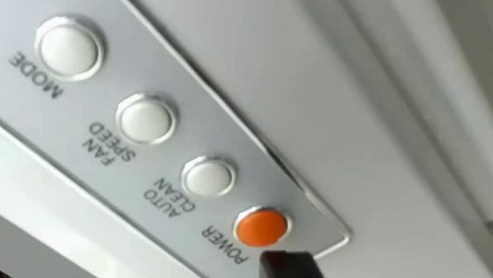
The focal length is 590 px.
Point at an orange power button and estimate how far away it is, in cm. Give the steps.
Pixel: (261, 227)
Edges: (233, 228), (290, 228)
Span in the image = 290 - 233 = 57 px
Physical span ≈ 1.7 cm
Depth = focal length * physical span / span in the image = 590 * 1.7 / 57 = 17.6 cm
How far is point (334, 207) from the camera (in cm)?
17.3
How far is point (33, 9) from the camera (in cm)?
12.4
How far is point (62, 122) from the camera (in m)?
0.145
